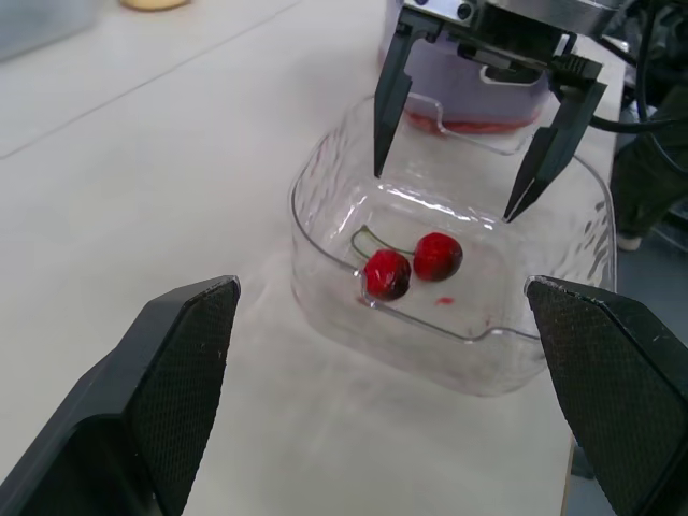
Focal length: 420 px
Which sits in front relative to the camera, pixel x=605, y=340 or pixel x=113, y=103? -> Pixel x=605, y=340.
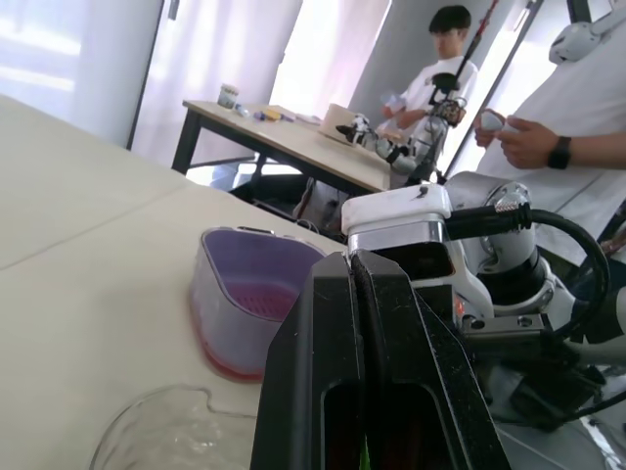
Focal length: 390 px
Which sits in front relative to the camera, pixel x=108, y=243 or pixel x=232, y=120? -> Pixel x=108, y=243.
